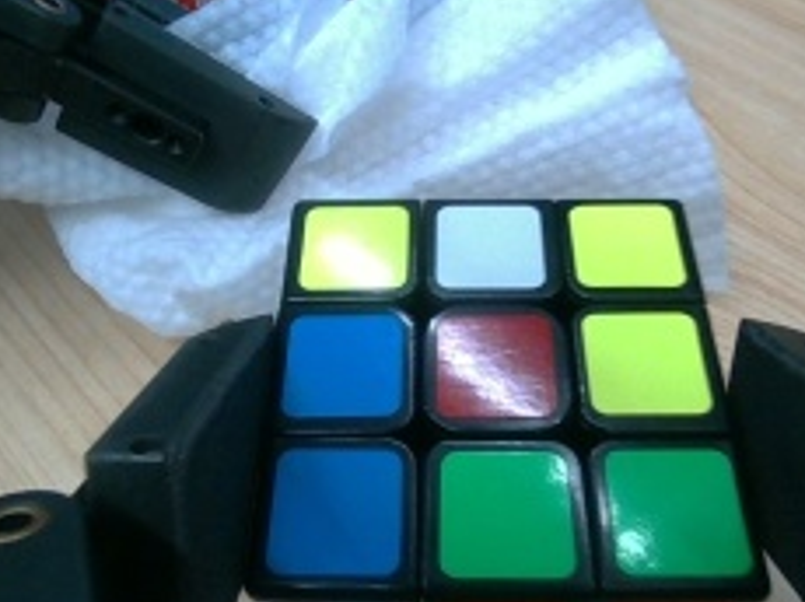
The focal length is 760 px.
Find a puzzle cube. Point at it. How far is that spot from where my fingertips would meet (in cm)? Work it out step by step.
Where the fingertips would meet: at (486, 383), depth ≈ 11.2 cm
Puzzle cube: at (491, 376), depth ≈ 8.3 cm
Forward = object depth - fingertip depth = 8.3 - 11.2 = -2.9 cm
Right of the fingertips ≈ -0.2 cm
Down from the fingertips ≈ -0.2 cm
Distance = sqrt(forward^2 + right^2 + down^2) = sqrt((-2.9)^2 + (-0.2)^2 + (-0.2)^2) = 2.9 cm
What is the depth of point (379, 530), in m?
0.074
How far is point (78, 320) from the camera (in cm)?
16.8
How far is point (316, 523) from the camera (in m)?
0.075
